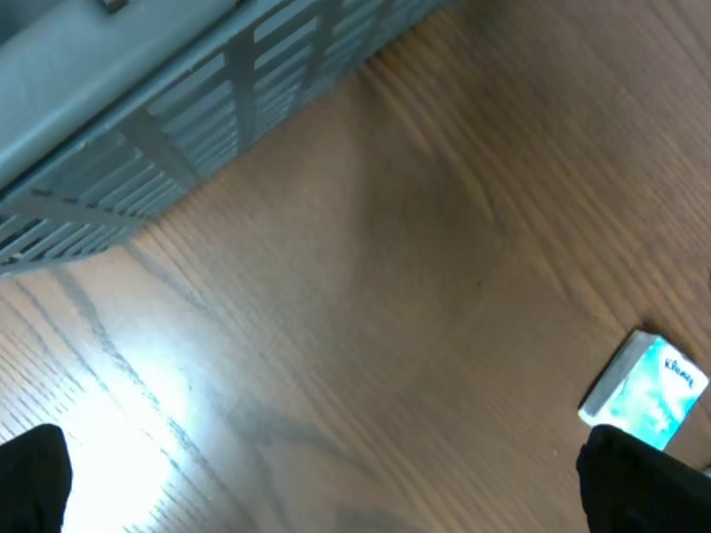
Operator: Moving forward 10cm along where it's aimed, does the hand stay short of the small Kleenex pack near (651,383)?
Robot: yes
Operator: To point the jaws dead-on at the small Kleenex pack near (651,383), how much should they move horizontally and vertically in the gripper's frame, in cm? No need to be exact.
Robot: 22cm right, then 15cm down
